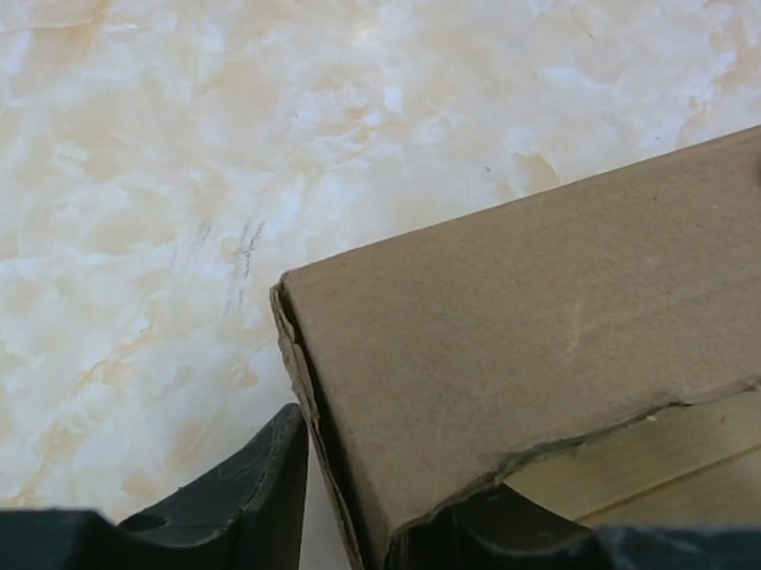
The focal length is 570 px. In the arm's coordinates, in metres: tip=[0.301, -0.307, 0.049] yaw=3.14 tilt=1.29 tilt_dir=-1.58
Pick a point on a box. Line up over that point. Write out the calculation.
Box: pixel (481, 349)
Spot straight below the gripper: (349, 415)
Error right in the picture ~ 0.020 m
Error up in the picture ~ -0.008 m, ignoring height (the point only appears above the landing spot because of the viewpoint)
Picture right, in the arm's axes = (cos(yaw), sin(yaw)) = (cos(3.14), sin(3.14)) = (-1.000, 0.002)
Picture up, in the arm's axes = (-sin(yaw), cos(yaw)) = (-0.002, -1.000)
Move = error right * picture right + error up * picture up = 0.020 * (-1.000, 0.002) + (-0.008) * (-0.002, -1.000) = (-0.020, 0.008) m
Target = tip + move = (0.301, -0.307) + (-0.020, 0.008) = (0.281, -0.299) m
Length of the move = sqrt((-0.020)**2 + 0.008**2) = 0.022 m
Lined up already (within 0.02 m)? 0.022 >= 0.02, so no
